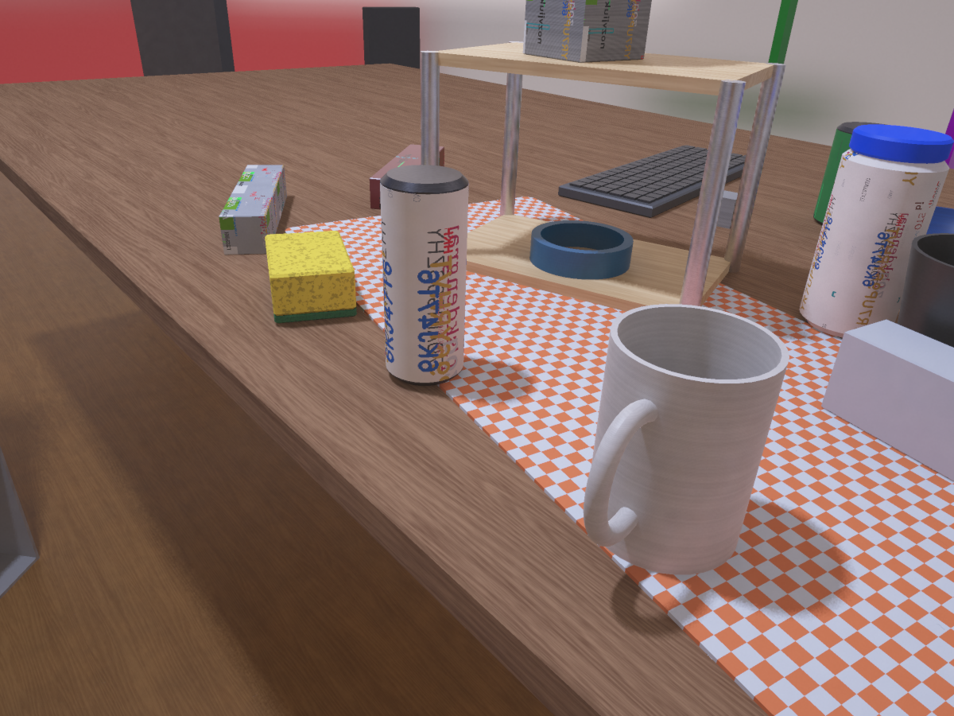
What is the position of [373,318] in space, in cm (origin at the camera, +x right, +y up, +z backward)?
(-8.1, 3.1, -55.1)

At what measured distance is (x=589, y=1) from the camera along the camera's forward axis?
0.52m

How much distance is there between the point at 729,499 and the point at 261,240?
19.98 inches

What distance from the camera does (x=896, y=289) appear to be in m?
0.52

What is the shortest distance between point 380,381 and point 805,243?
52.6cm

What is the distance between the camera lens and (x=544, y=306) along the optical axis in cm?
58.2

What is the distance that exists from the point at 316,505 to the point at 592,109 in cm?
104.5

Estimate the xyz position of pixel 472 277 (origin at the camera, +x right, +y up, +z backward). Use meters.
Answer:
(-0.004, 0.073, -0.634)

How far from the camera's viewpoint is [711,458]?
0.958ft

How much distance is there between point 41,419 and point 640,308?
74.82 inches

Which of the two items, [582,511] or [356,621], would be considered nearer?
[582,511]

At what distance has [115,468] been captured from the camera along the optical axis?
1.64 meters

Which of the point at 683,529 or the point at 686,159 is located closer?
the point at 683,529

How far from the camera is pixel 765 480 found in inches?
15.25

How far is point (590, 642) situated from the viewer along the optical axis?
0.29m

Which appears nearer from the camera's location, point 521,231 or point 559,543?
point 559,543

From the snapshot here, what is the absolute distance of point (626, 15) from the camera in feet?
1.80
